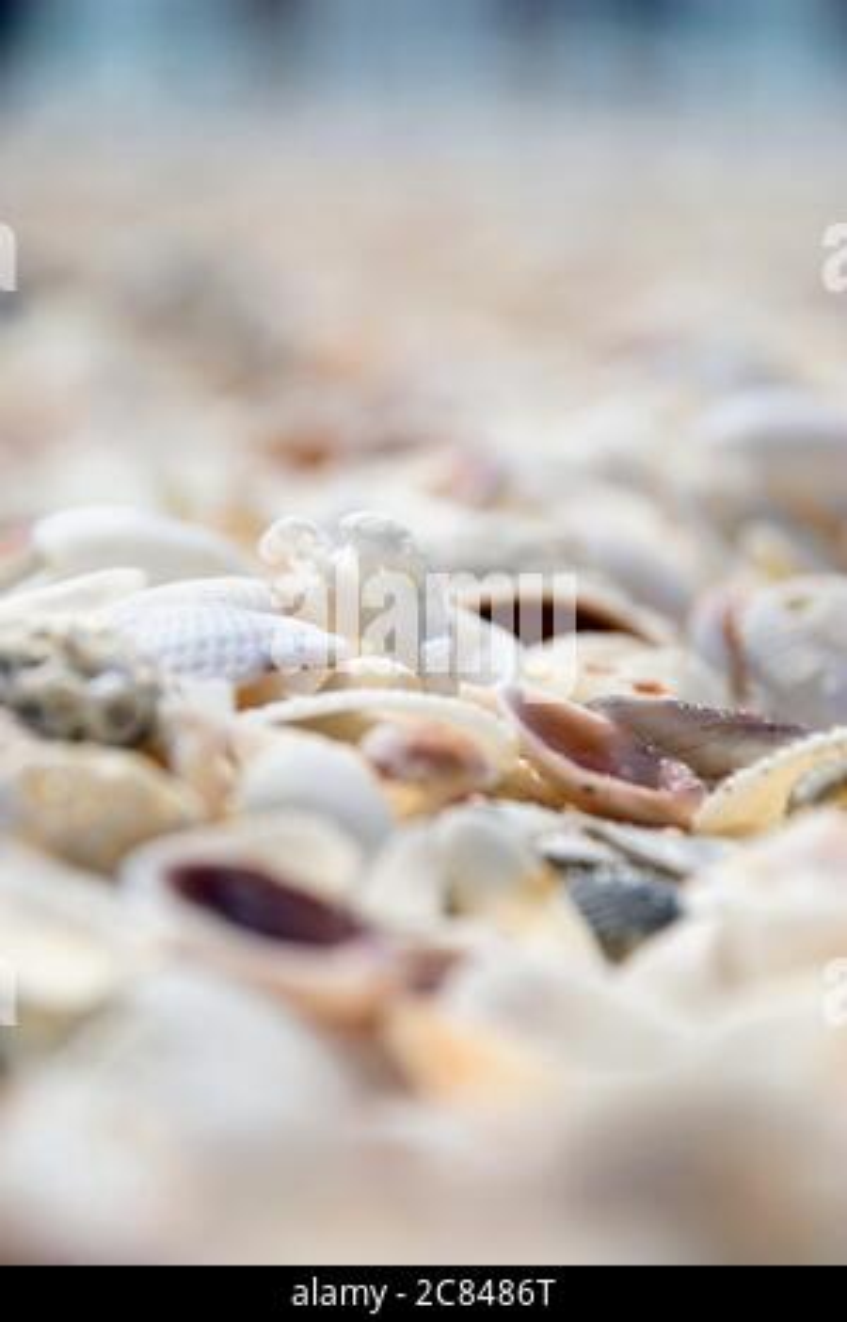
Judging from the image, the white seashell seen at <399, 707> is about 2.8cm long.
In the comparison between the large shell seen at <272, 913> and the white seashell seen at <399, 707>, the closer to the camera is the large shell.
